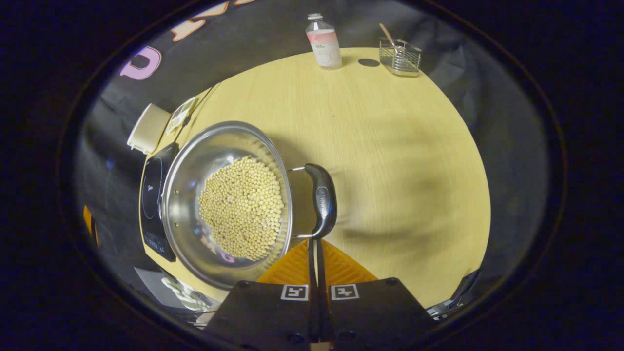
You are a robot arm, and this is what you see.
Give the 3D distance separating the wooden table at (389, 146) and the steel pot at (227, 205). (in centimeters)

about 27.7 centimeters

What is the depth value of the wooden table at (389, 146) (centimeters)?

about 20.2 centimeters

How far does the camera sit from the point at (389, 262) (centimeters)?

about 16.0 centimeters

